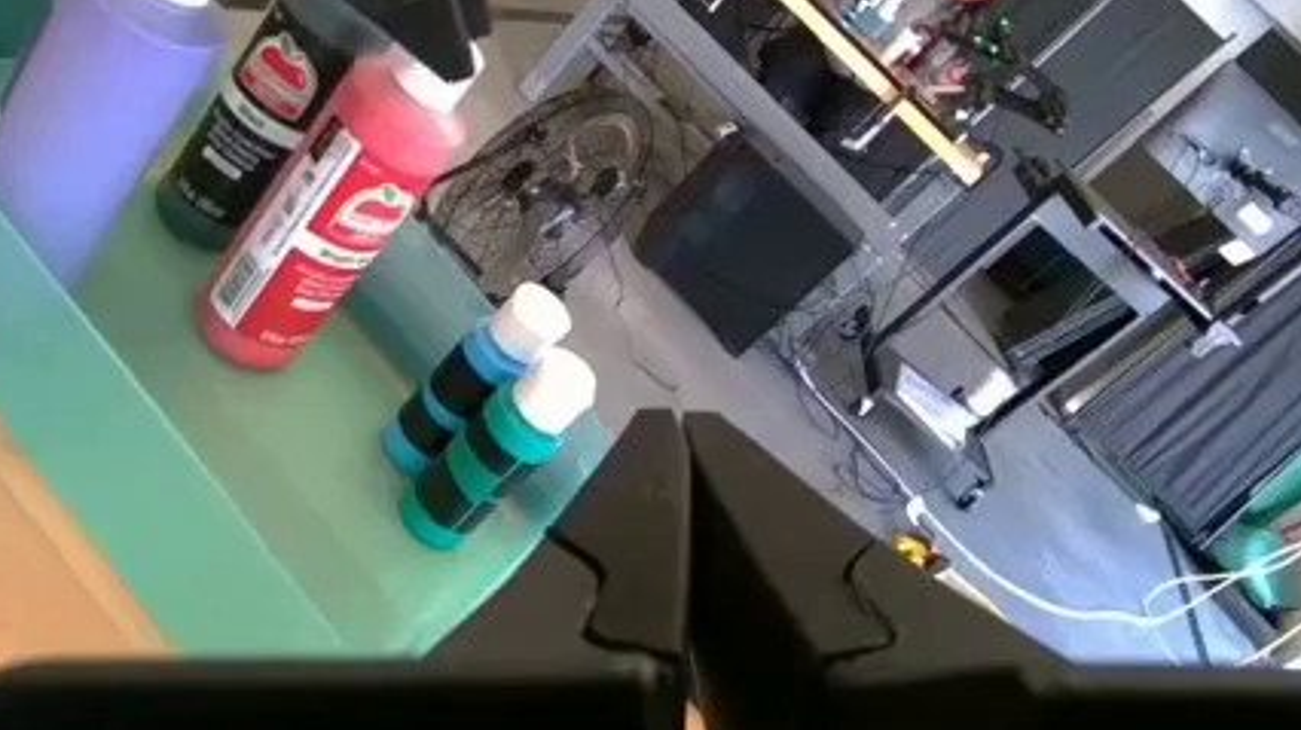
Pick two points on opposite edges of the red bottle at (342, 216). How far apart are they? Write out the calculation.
Real size ~ 4.9 cm
Edge pixels: (278, 172), (384, 245)
Size in pixels = sqrt((384 - 278)**2 + (245 - 172)**2) = 129 px
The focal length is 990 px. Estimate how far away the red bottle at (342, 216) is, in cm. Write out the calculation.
Distance from the camera = focal length * real size / size in pixels = 990 * 4.9 / 129 = 37.6 cm
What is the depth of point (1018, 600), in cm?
300.1
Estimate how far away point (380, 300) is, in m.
0.48
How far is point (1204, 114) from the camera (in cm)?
283.5
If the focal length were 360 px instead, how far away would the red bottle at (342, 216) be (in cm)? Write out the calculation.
Distance from the camera = focal length * real size / size in pixels = 360 * 4.9 / 129 = 13.7 cm
